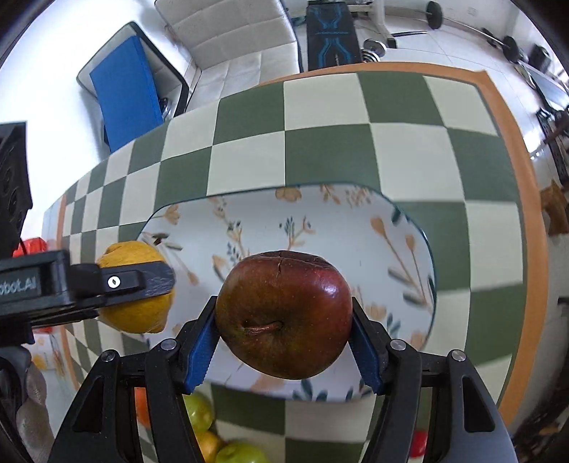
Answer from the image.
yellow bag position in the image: not visible
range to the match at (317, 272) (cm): match not visible
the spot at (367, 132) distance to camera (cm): 17.4
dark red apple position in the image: (284, 317)
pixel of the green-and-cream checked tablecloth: (320, 150)
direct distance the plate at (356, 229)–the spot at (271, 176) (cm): 8.7
